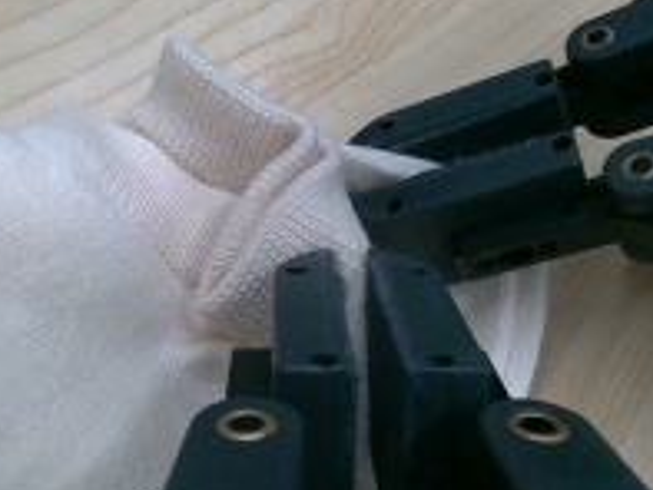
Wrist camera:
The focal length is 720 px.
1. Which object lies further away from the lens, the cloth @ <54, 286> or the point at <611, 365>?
That would be the point at <611, 365>.
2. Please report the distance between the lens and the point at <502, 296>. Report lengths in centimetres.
Close to 11.6 centimetres.
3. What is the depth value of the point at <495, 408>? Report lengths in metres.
Roughly 0.071 metres from the viewpoint.
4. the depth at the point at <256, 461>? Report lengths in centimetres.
About 6.2 centimetres.
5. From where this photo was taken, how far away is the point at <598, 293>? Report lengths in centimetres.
Its depth is about 15.5 centimetres.
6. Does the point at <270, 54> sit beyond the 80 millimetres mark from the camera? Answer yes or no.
yes
